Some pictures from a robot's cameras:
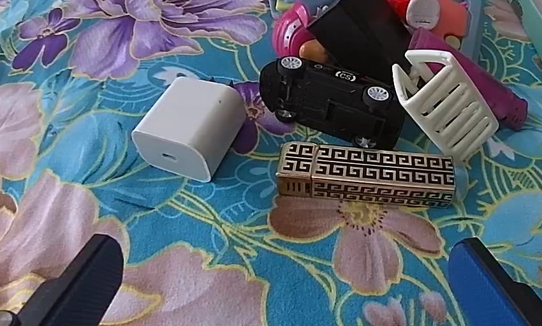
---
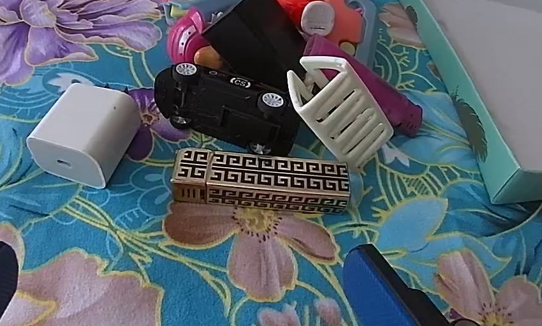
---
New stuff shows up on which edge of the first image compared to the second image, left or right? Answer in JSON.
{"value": "left"}

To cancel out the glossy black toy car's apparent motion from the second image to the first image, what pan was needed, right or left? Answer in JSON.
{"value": "right"}

